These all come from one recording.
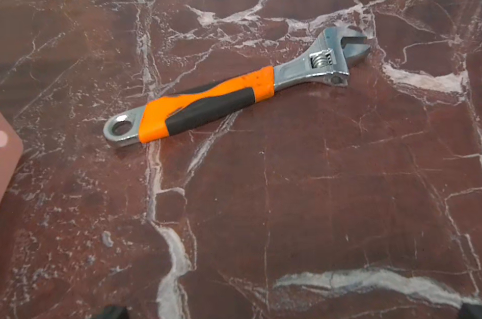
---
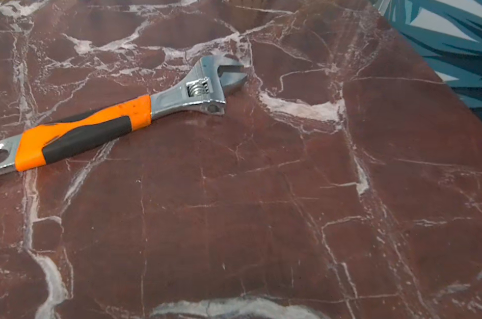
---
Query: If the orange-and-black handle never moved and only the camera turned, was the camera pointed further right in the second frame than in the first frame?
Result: Yes.
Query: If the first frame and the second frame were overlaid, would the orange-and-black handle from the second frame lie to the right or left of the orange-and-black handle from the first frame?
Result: Left.
